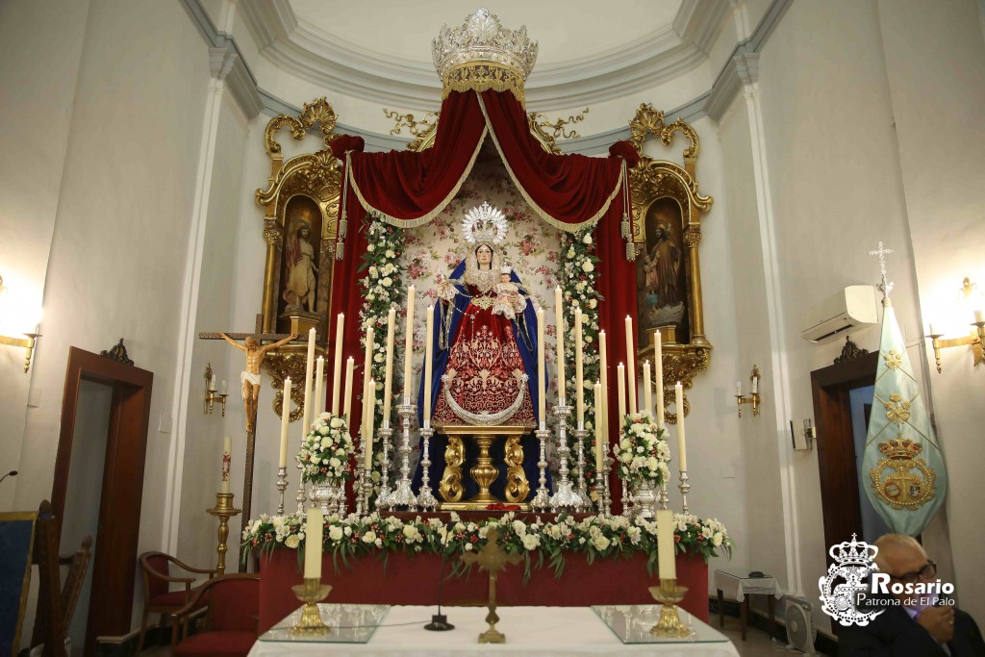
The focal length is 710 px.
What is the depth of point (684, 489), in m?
4.566
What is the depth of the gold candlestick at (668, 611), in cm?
251.8
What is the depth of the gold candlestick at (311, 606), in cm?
257.0
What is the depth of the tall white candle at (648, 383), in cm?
498.0
